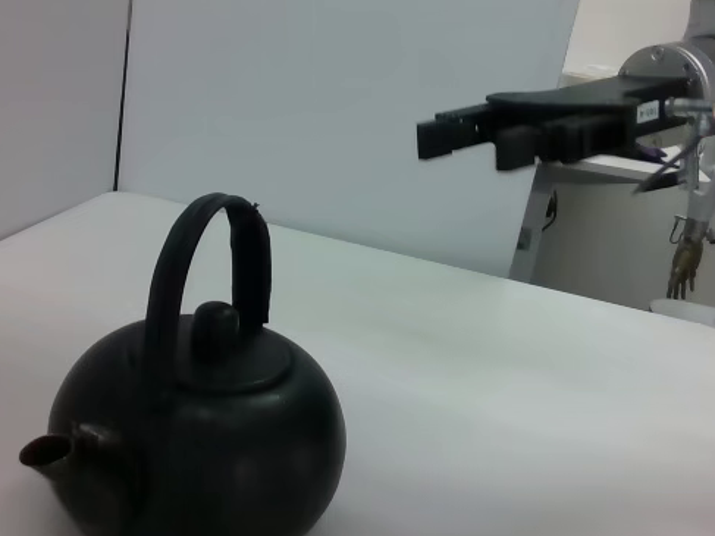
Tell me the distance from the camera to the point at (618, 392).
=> 64 centimetres
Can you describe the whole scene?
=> A black teapot with a short spout and a tall arched handle stands at the left of a white surface. A black robotic gripper reaches in from the upper right, with nothing in its jaws. Pale panels stand behind the table, and a sink-like area with a metal tap is partly visible at the far right.
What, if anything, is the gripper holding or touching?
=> Nothing
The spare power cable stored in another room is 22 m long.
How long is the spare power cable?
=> 22 m
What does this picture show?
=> A dark, round teapot with an arched handle sits on a white table, with a black robotic gripper in the air to the right.
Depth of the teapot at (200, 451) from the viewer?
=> 36 centimetres
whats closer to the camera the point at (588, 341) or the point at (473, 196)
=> the point at (588, 341)
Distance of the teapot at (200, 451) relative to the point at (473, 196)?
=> 53 centimetres
